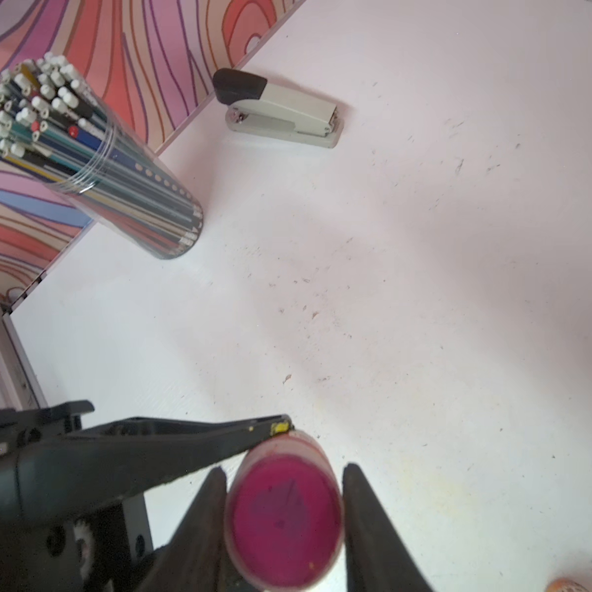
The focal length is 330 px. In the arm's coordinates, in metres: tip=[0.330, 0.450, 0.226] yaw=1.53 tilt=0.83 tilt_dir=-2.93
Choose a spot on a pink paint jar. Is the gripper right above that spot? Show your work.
Pink paint jar: pixel (285, 529)
Where the gripper would land: (290, 484)
Offset right in the image ≈ 0.002 m
Offset up in the image ≈ -0.008 m
Image right, in the arm's axes = (cos(yaw), sin(yaw)) = (cos(1.53), sin(1.53)) = (0.041, 0.999)
Image up, in the arm's axes = (-sin(yaw), cos(yaw)) = (-0.999, 0.041)
Move = offset right × image right + offset up × image up = 0.002 × (0.041, 0.999) + (-0.008) × (-0.999, 0.041) = (0.008, 0.002) m
Target = tip + move = (0.330, 0.450) + (0.008, 0.002) = (0.338, 0.452) m
Length of the move = √(0.008² + 0.002²) = 0.008 m
Lined up (within 0.02 m)? 0.008 < 0.02, so yes
